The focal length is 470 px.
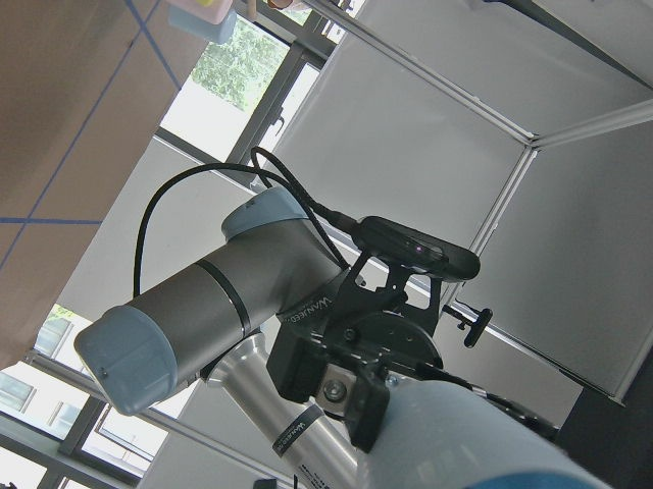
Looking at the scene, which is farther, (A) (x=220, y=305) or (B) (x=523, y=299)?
(B) (x=523, y=299)

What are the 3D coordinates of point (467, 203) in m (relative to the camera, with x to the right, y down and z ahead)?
(0.785, -0.246, 2.647)

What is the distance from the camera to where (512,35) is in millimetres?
2740

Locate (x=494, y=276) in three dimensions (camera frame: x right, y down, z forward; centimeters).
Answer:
(95.3, 16.7, 270.6)

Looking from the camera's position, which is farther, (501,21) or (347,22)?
(501,21)

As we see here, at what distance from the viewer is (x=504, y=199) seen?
1.333m

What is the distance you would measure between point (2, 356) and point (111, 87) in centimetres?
65.6

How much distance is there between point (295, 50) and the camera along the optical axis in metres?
2.684

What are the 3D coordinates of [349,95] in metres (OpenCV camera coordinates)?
(0.121, -0.822, 2.561)

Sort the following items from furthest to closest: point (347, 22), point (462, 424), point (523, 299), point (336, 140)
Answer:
1. point (523, 299)
2. point (336, 140)
3. point (347, 22)
4. point (462, 424)

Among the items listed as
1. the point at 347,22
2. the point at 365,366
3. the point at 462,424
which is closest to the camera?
the point at 462,424

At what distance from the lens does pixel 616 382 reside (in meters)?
2.811

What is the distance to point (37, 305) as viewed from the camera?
1.080 metres

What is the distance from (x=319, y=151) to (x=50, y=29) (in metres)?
1.981

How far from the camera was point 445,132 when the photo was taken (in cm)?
263.2

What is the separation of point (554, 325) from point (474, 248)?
69.04 inches

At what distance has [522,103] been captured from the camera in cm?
274.9

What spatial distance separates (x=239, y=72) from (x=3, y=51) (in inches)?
89.48

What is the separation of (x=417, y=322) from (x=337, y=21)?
112.7cm

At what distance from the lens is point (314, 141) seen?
2.534 metres

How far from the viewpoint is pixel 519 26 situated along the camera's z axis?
274.7 cm

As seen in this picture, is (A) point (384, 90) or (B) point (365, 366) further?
(A) point (384, 90)

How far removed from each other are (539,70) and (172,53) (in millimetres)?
2412
